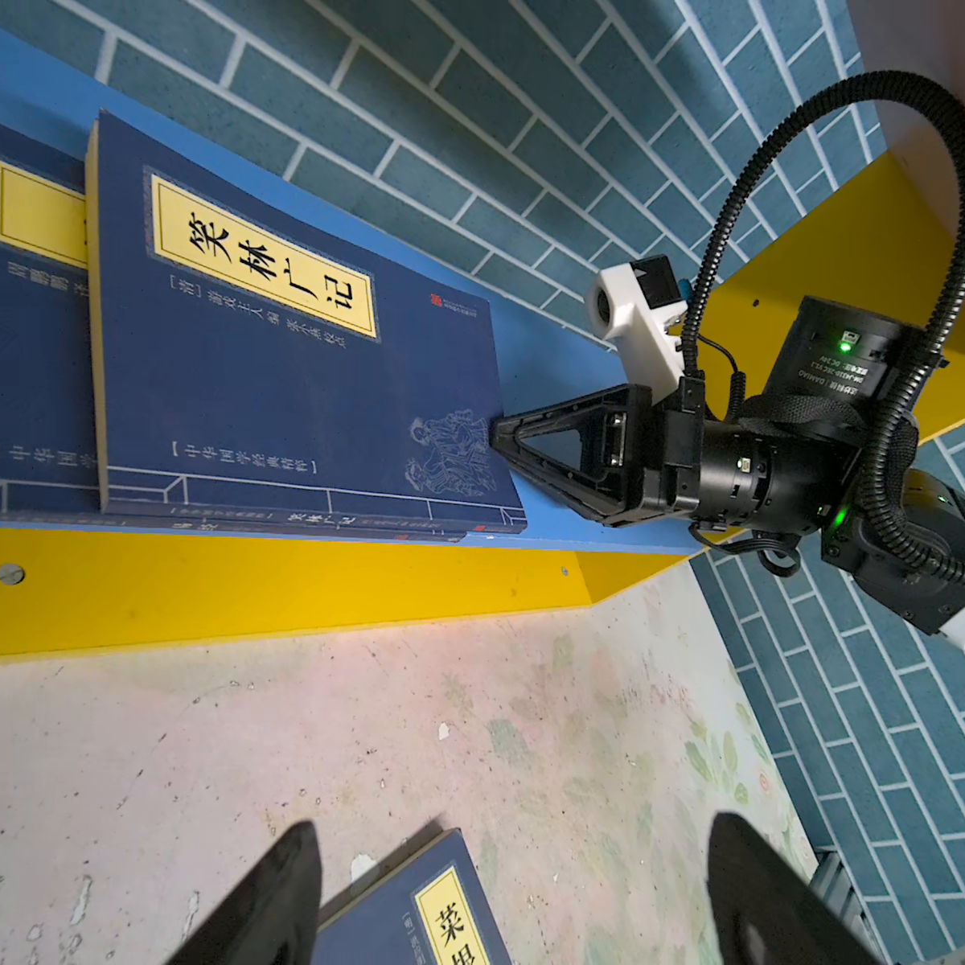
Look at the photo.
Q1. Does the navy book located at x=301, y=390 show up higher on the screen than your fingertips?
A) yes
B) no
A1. A

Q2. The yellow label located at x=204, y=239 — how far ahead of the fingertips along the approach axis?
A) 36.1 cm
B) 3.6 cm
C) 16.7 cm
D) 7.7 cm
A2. C

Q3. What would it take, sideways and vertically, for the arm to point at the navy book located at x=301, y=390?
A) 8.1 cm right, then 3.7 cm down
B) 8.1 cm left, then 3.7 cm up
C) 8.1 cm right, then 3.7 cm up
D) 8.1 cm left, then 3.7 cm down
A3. B

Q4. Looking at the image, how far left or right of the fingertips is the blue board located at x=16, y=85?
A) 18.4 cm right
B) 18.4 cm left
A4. B

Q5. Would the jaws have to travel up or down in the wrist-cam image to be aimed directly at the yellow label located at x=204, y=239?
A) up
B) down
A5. A

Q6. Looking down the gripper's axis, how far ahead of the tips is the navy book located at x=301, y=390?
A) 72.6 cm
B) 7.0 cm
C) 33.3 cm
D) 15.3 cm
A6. D

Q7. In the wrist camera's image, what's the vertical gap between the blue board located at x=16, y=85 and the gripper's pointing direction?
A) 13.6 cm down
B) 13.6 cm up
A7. B

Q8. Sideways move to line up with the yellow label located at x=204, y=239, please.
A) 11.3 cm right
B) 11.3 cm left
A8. B

